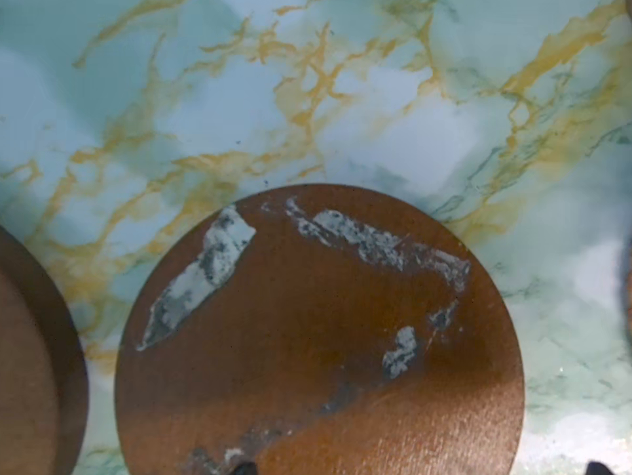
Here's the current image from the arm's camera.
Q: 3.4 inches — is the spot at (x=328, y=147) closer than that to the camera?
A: No
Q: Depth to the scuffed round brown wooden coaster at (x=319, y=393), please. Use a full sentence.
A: From the viewpoint of this photo, the scuffed round brown wooden coaster at (x=319, y=393) is 4.7 inches away.
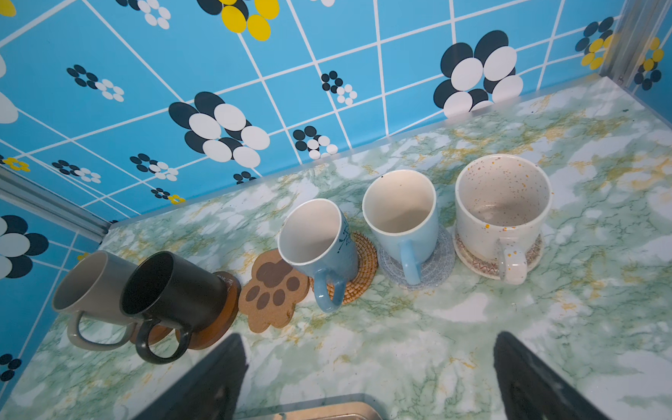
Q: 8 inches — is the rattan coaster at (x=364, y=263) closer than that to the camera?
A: No
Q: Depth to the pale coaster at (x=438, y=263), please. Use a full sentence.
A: From the viewpoint of this photo, the pale coaster at (x=438, y=263) is 12.8 inches away.
